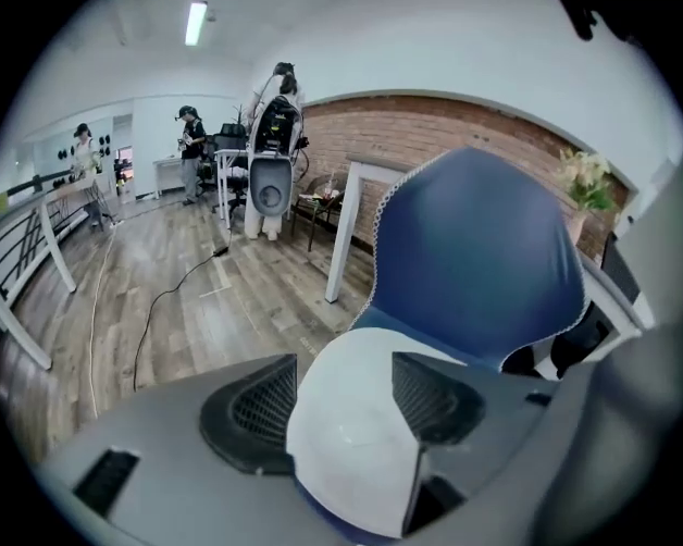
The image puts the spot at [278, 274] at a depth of 1.092m.
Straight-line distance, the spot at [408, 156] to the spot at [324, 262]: 1.087m.
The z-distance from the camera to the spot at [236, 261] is 1.102m.
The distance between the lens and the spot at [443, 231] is 0.252m.
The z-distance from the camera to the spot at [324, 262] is 1.327m.
